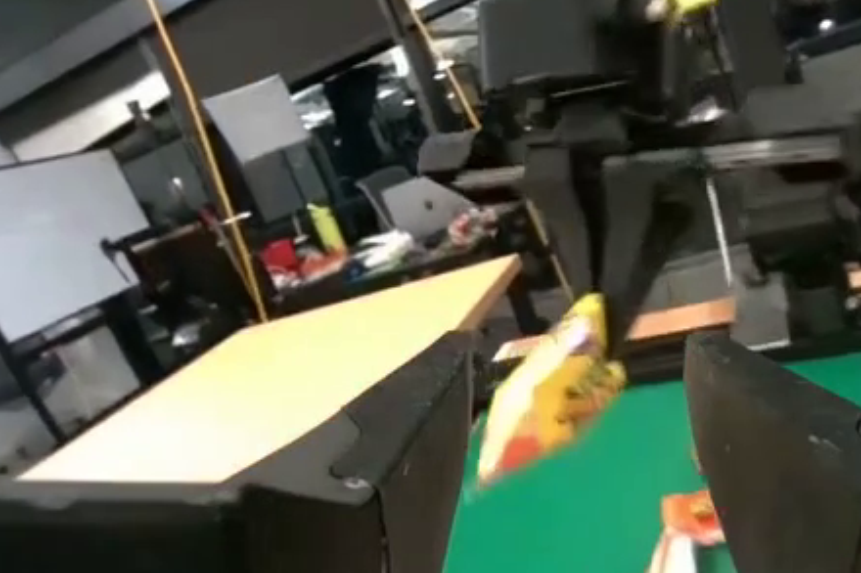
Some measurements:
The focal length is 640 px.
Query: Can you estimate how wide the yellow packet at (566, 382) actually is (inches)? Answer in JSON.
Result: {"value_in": 1.3}
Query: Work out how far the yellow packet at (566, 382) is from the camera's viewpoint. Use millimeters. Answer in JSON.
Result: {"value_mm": 232}
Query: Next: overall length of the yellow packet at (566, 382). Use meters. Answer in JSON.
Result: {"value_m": 0.066}
